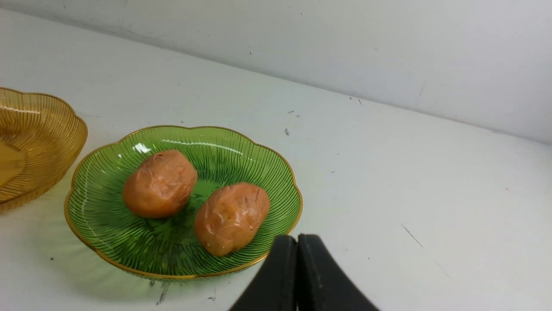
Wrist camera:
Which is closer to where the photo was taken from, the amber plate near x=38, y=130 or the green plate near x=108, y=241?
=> green plate
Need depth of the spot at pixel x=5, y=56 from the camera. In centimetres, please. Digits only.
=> 67.4
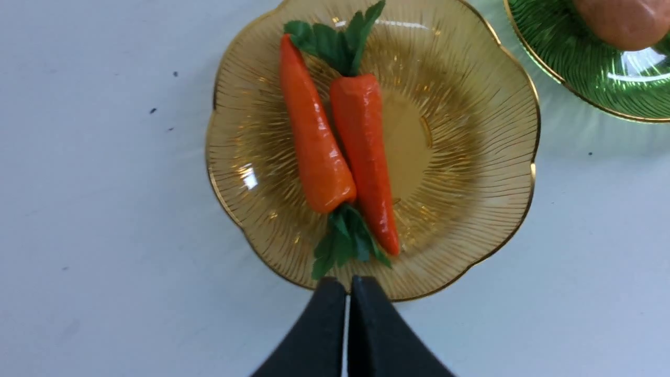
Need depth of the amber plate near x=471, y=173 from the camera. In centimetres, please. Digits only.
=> 37.1
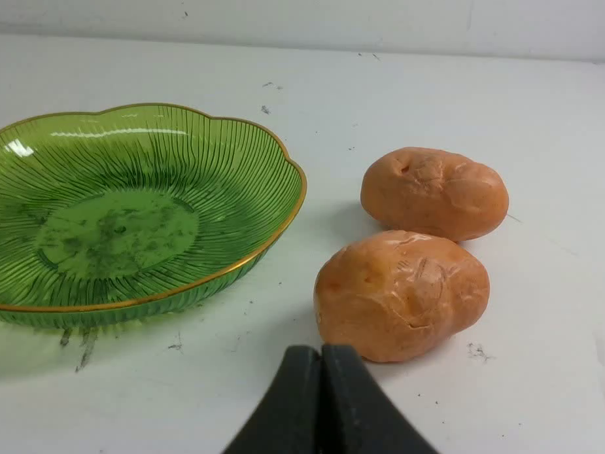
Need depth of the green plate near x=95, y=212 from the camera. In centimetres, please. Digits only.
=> 42.2
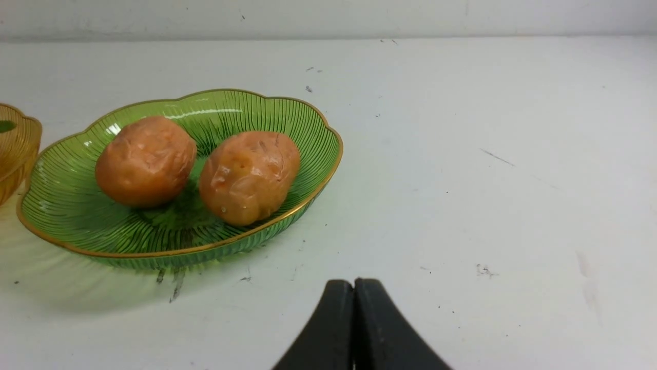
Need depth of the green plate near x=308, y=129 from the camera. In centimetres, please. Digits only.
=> 44.2
